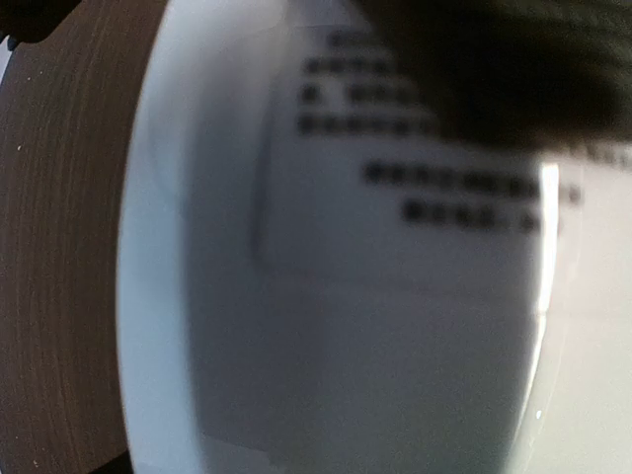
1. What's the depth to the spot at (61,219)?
I'd say 0.251 metres.
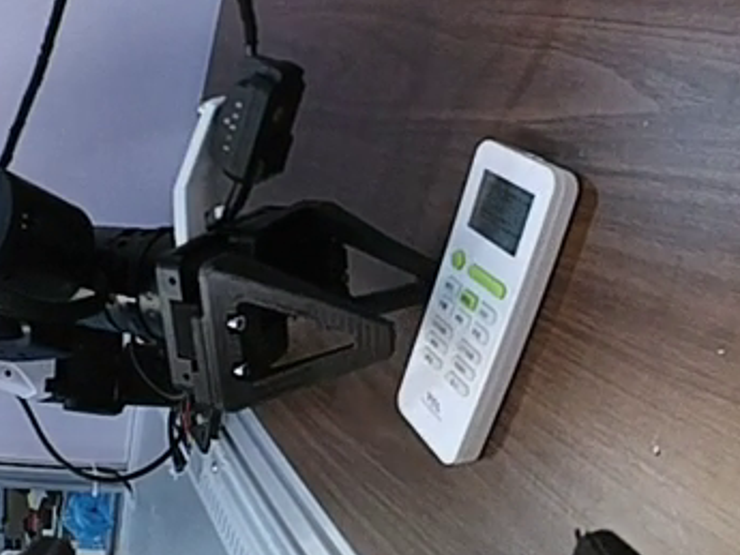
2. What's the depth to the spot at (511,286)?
I'd say 0.290 metres.
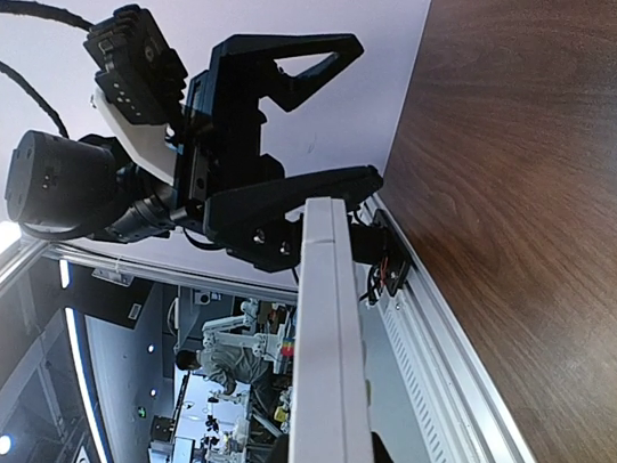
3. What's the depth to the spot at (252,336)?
I'd say 1.465 metres.
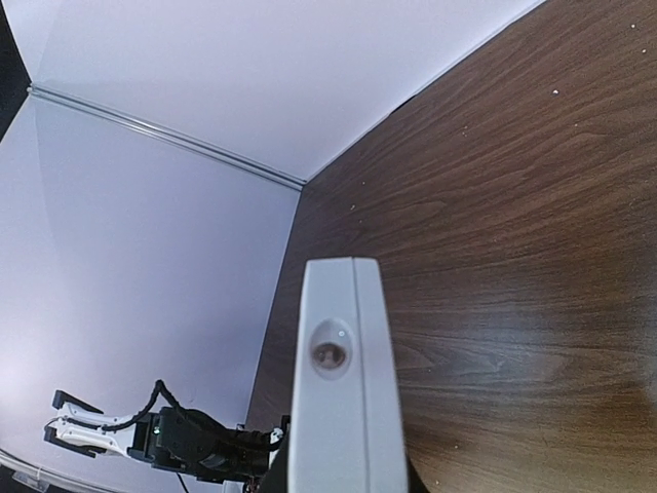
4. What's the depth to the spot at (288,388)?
I'd say 0.631 metres.
